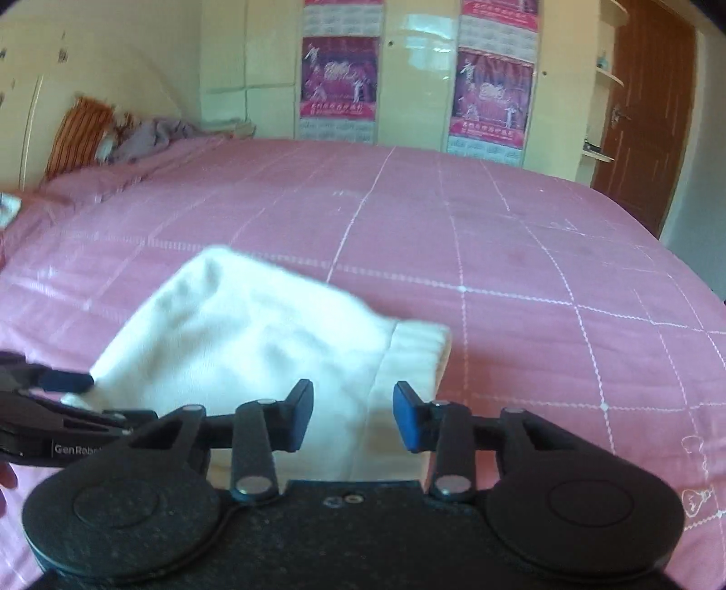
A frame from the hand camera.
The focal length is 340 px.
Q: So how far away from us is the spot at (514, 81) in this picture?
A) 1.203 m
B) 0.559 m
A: A
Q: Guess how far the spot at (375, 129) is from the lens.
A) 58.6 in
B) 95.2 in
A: A
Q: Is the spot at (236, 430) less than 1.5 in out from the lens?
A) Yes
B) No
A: B
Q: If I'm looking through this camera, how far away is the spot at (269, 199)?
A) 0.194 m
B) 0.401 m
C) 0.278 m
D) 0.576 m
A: D
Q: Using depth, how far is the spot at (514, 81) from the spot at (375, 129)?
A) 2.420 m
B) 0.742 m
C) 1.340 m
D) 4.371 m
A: B
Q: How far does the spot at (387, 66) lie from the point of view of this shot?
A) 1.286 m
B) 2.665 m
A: A
